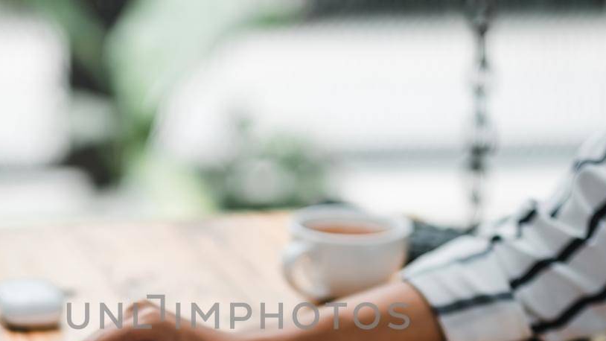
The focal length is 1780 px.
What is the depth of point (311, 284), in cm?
143.6
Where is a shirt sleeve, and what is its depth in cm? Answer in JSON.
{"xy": [572, 238], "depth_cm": 134.5}
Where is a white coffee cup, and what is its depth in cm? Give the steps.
Location: (342, 250)
Edge pixels: (281, 262), (408, 238)
Span in the image = sqrt((408 - 281)**2 + (262 - 238)**2) = 129 px
True span ~ 10.4 cm
Distance = focal length * true span / span in the image = 1780 * 10.4 / 129 = 143.5 cm
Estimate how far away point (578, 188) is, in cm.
134.8
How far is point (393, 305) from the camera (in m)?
1.34
